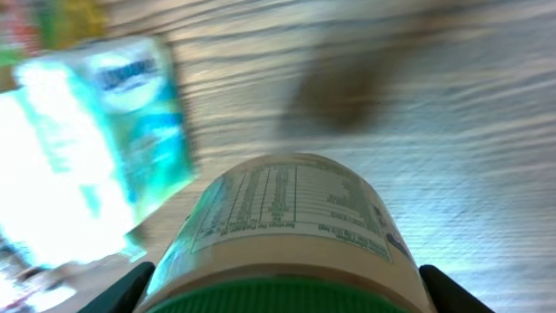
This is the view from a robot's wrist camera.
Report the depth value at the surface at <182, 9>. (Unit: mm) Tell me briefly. The surface at <182, 9> appears at a camera distance of 157mm.
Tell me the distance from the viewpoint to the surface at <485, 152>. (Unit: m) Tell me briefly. The surface at <485, 152> sits 0.144m from the camera.
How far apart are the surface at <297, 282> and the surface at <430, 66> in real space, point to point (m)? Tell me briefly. The real-world distance between the surface at <297, 282> and the surface at <430, 66> is approximately 0.108m.
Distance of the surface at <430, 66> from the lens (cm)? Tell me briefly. In this image, the depth of the surface at <430, 66> is roughly 13.6cm.
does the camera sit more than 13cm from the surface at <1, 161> Yes.
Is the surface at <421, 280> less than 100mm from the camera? Yes.
